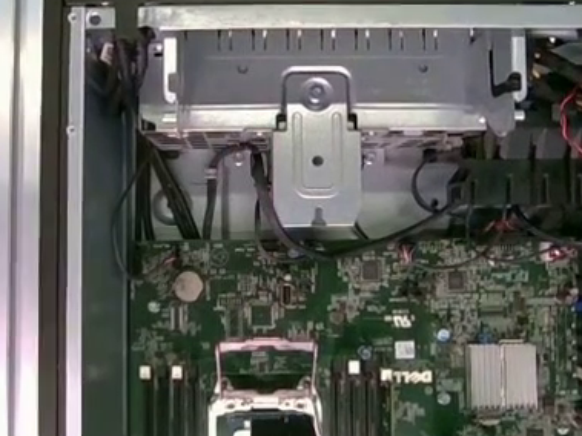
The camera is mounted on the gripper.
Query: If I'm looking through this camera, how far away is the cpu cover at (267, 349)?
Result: 0.413 metres
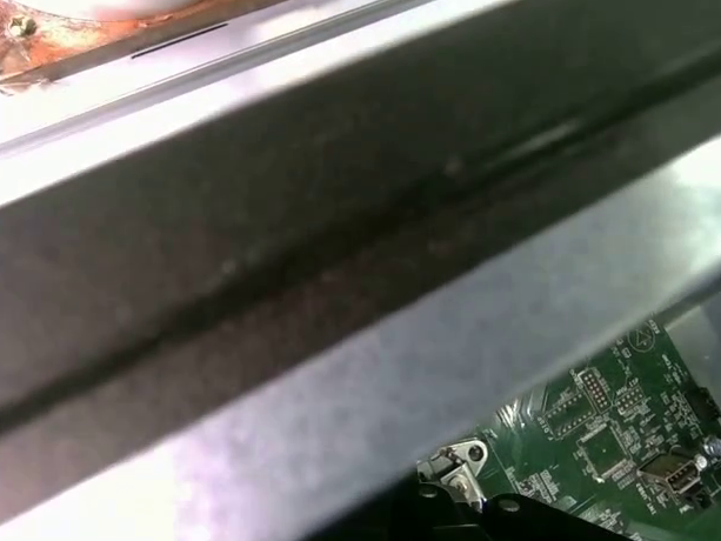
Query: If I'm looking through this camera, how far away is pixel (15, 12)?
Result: 0.187 metres
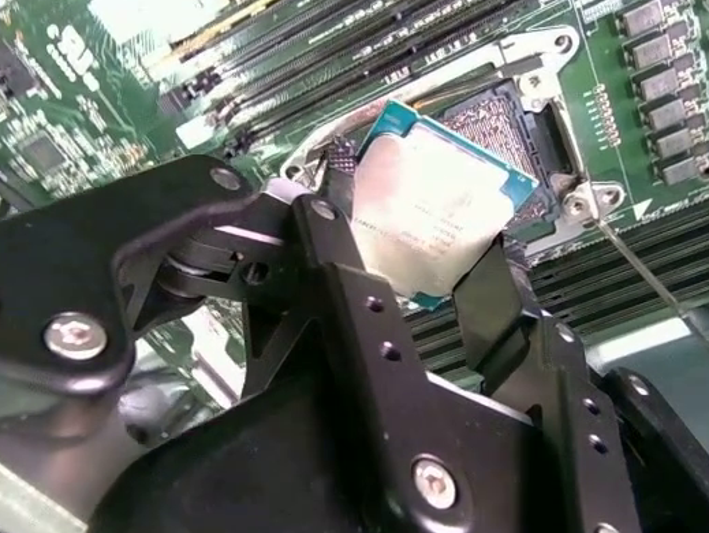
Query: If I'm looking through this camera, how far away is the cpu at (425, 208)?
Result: 0.142 metres
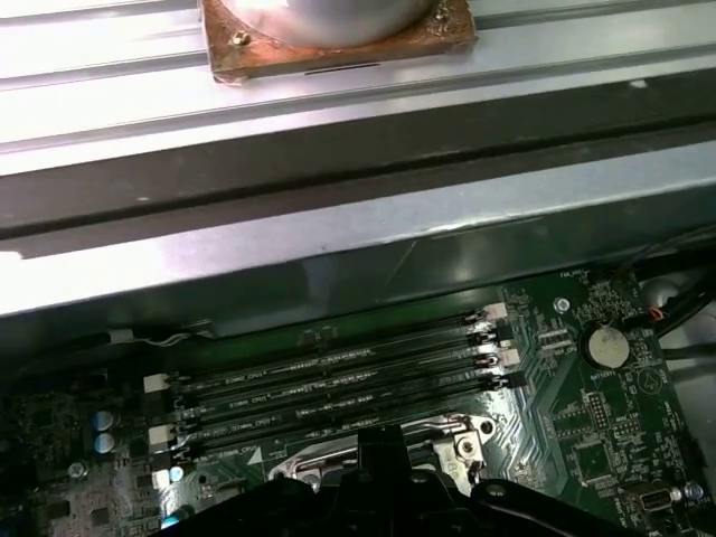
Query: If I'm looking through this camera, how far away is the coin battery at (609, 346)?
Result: 0.207 metres
